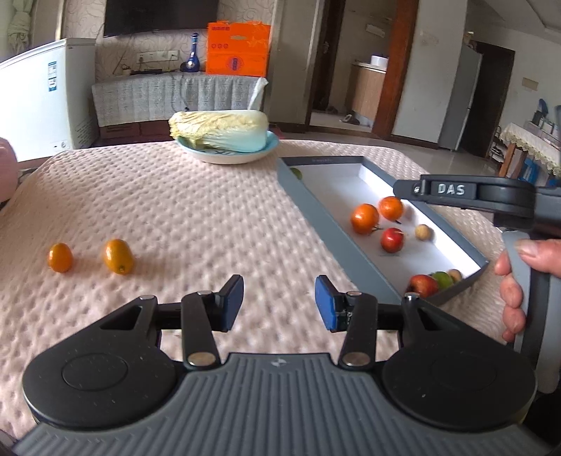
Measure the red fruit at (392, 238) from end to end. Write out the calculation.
Physical size: about 3.1 cm
Opposite edges: (392, 227), (392, 253)
Size in the image = 253 - 227 = 26 px
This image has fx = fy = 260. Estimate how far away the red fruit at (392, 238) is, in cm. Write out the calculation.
Depth = focal length * physical size / size in the image = 260 * 3.1 / 26 = 31.0 cm
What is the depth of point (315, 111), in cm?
317.3
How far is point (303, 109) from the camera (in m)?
2.201
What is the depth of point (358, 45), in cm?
295.9
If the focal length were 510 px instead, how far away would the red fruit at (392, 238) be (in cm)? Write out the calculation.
Depth = focal length * physical size / size in the image = 510 * 3.1 / 26 = 60.8 cm
